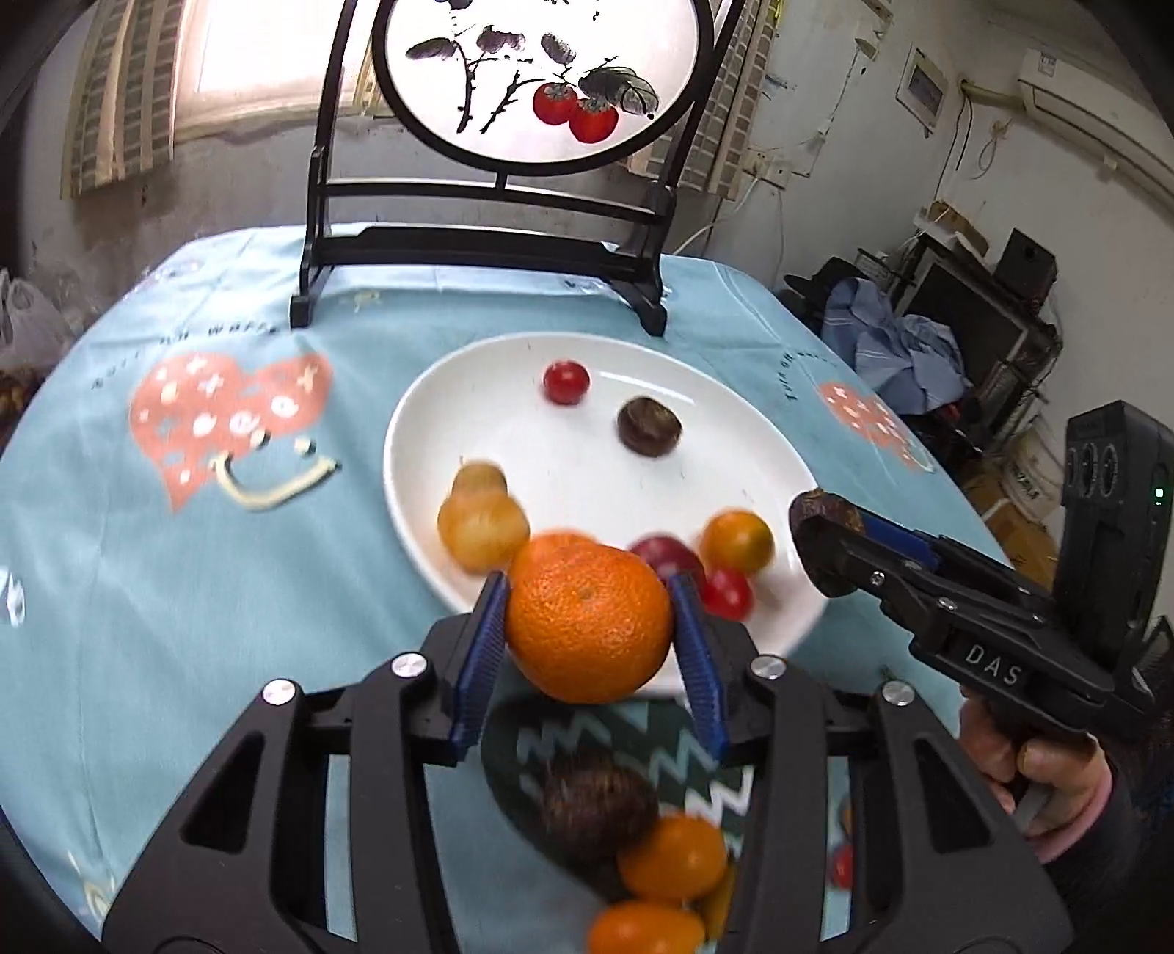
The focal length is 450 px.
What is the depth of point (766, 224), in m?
1.105
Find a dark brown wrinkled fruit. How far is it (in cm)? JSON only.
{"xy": [601, 806], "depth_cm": 11.8}
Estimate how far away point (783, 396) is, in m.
0.401
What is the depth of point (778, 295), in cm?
128.9
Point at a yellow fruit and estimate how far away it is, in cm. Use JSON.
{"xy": [483, 528], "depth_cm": 17.5}
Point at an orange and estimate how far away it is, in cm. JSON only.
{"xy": [588, 614], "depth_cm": 10.1}
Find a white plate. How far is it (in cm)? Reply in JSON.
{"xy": [478, 405], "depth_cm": 27.3}
